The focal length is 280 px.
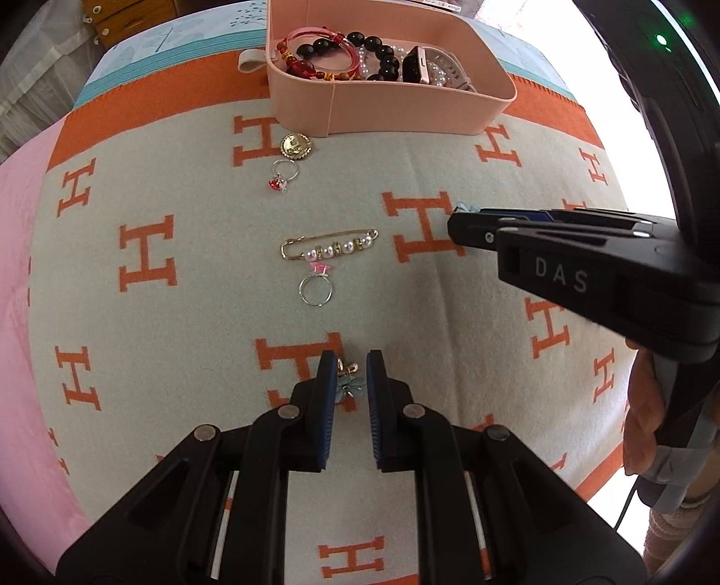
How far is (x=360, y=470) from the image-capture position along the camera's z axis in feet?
0.444

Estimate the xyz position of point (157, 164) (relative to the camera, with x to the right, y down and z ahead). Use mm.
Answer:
(-134, -81, 142)

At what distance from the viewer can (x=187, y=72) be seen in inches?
6.13

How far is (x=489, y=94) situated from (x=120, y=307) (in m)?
0.314

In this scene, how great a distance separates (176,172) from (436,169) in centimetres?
17.4

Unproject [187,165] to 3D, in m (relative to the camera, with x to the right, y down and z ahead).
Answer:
(-0.108, -0.077, 0.146)

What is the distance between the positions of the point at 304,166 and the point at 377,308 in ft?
0.311

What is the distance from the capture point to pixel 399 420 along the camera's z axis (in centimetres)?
7.4

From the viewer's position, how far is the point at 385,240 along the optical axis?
157 millimetres

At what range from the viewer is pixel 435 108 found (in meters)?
0.147

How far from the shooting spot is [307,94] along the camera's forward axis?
122mm

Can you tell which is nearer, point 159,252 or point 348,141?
point 159,252

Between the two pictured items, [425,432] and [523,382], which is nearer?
[425,432]

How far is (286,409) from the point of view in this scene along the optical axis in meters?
0.079

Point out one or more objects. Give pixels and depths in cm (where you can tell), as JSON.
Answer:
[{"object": "pink-stone ring", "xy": [317, 286]}, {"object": "pearl safety pin", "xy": [331, 245], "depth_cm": 15.1}, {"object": "gold coin pendant", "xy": [296, 146], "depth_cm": 15.4}, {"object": "red-stone ring", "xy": [282, 177]}]

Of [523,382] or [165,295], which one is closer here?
[165,295]

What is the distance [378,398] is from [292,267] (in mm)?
88

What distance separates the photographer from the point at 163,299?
0.436 ft
